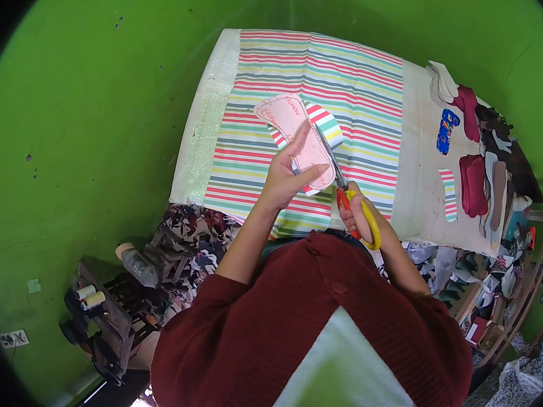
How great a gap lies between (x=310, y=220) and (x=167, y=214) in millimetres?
1136

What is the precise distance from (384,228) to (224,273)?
27.1 centimetres

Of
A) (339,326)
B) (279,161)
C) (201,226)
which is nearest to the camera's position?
(339,326)

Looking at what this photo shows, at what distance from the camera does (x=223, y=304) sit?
26.0 centimetres

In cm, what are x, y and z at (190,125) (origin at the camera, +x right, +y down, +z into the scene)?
(-23.3, -21.8, 53.3)

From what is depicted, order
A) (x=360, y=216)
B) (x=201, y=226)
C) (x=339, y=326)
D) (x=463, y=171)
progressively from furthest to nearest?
1. (x=201, y=226)
2. (x=463, y=171)
3. (x=360, y=216)
4. (x=339, y=326)

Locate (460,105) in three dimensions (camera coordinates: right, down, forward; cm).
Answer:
(63.6, -33.9, 42.7)

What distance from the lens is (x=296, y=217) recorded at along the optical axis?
50.7 cm

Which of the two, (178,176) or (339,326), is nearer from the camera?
(339,326)

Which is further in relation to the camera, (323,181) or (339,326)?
(323,181)

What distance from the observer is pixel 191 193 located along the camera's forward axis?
541 mm

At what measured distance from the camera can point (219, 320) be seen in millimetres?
209

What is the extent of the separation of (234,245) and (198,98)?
1.477 feet

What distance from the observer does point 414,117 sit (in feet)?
1.560

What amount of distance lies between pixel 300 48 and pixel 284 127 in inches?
15.84

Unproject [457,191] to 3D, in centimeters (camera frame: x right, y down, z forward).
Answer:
(57.5, -3.6, 45.8)

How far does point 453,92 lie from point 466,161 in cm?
24.0

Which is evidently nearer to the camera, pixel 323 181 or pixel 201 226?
pixel 323 181

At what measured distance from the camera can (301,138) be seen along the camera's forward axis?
292 mm

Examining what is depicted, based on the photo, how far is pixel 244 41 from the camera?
0.518 metres

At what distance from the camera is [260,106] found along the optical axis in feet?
0.999

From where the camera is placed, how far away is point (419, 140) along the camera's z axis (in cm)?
47.7

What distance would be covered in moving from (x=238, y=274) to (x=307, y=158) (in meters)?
0.218
